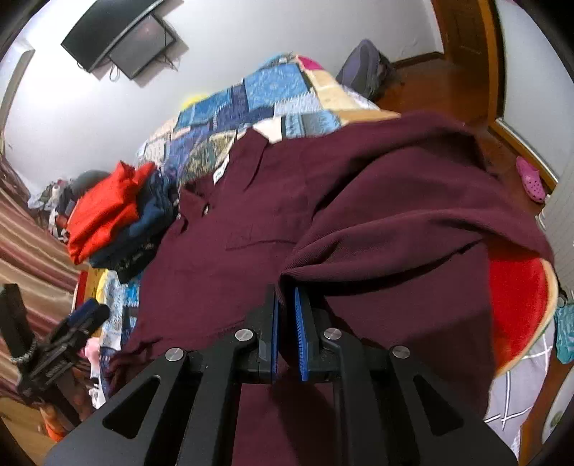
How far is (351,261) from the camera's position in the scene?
0.11m

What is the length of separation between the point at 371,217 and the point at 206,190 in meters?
0.32

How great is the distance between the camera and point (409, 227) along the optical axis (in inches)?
4.04

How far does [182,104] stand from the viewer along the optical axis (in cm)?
122.6

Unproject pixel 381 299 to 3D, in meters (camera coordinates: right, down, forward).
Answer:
(0.054, 0.033, 0.105)

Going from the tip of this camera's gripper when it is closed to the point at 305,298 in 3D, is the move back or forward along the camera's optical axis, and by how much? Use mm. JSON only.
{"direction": "back", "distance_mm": 32}

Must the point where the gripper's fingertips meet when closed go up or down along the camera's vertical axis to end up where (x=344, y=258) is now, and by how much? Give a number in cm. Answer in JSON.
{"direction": "up", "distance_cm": 2.6}

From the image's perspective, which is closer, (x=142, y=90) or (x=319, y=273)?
(x=319, y=273)

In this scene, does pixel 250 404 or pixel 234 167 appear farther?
pixel 234 167

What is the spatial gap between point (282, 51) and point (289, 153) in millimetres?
1404

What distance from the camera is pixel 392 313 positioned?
0.10 metres

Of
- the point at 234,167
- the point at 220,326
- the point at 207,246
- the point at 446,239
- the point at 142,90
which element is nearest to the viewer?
the point at 446,239

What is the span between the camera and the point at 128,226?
15.35 inches

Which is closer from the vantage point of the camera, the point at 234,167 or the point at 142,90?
the point at 234,167

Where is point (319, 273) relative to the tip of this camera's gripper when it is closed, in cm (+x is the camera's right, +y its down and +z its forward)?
(1.8, -1.9, -2.5)

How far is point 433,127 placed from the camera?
13.1cm

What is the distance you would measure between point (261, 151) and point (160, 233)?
1.045ft

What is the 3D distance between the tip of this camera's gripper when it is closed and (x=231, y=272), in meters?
0.07

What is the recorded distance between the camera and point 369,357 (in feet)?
0.21

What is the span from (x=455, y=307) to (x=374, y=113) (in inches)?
12.64

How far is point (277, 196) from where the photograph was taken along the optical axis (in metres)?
0.22

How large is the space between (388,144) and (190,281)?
0.23 m

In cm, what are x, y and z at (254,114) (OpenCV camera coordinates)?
(-7.2, -36.2, 57.2)

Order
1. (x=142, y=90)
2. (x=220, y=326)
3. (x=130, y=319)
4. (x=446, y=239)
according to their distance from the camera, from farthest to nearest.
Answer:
(x=142, y=90), (x=130, y=319), (x=220, y=326), (x=446, y=239)

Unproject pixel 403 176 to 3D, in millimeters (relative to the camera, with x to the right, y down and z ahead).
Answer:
(87, -43, 133)

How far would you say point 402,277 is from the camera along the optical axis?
0.348ft

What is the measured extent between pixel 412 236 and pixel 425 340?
0.06m
